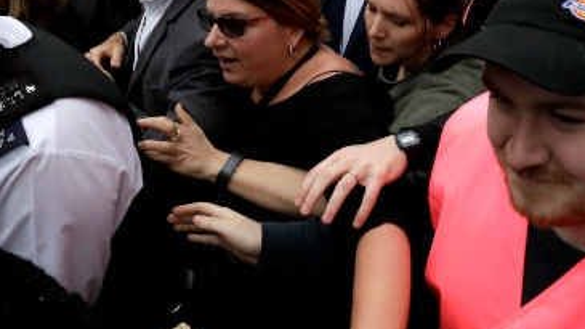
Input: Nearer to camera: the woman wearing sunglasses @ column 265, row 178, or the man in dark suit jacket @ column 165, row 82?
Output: the woman wearing sunglasses
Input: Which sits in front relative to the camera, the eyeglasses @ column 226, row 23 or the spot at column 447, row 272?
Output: the spot at column 447, row 272
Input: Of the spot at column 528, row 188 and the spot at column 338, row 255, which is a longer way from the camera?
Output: the spot at column 338, row 255
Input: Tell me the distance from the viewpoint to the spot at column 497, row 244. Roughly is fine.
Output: approx. 984 millimeters
